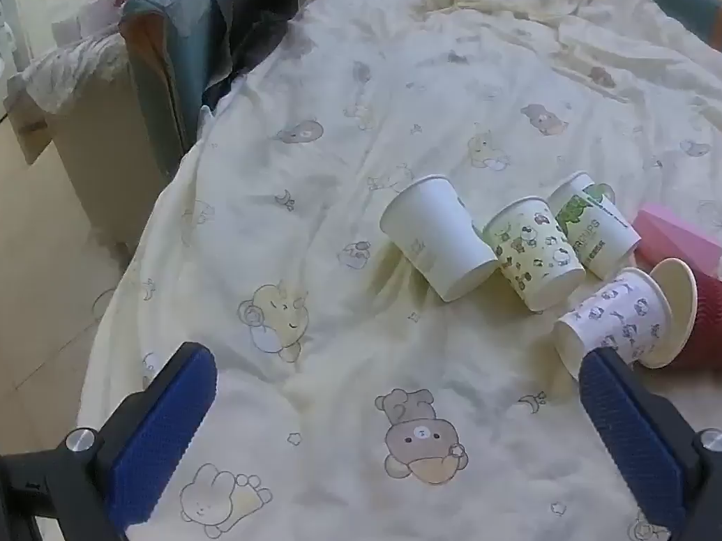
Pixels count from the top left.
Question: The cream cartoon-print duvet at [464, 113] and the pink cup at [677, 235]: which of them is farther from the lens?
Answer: cream cartoon-print duvet

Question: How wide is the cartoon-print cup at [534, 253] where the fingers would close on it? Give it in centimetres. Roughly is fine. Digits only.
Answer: 6

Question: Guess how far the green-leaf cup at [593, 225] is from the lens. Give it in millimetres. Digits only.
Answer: 342

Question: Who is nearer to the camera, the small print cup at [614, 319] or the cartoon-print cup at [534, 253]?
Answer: small print cup

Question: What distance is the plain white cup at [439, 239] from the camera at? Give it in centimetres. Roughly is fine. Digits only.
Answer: 32

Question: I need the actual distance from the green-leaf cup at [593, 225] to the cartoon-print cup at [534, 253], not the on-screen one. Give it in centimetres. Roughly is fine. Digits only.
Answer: 8

